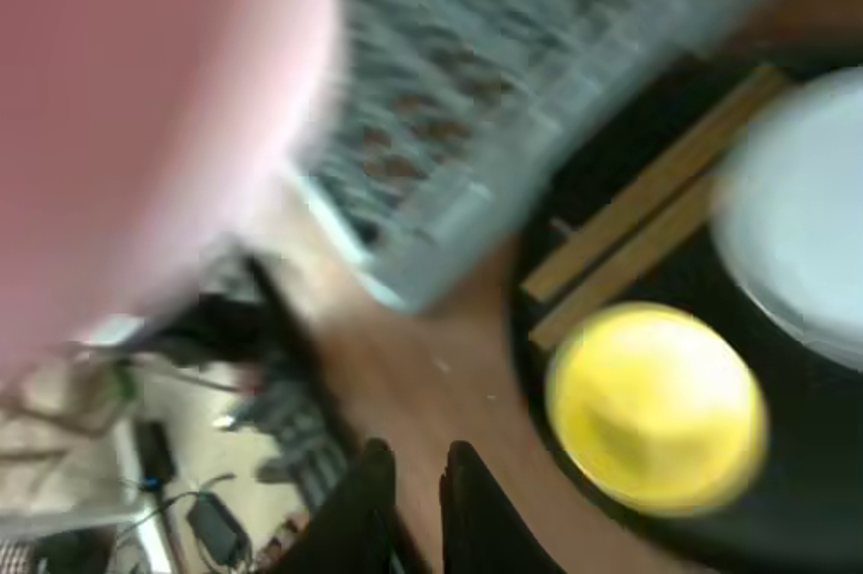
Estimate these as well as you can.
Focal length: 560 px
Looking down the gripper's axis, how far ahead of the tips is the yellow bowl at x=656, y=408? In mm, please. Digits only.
235
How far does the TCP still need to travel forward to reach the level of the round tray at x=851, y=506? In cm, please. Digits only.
16.5
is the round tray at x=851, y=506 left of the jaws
No.
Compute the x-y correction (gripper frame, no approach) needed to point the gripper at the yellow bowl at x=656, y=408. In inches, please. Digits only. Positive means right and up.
(6.5, -7.0)
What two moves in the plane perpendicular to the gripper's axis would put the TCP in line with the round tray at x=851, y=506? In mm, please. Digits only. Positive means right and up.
(255, -192)
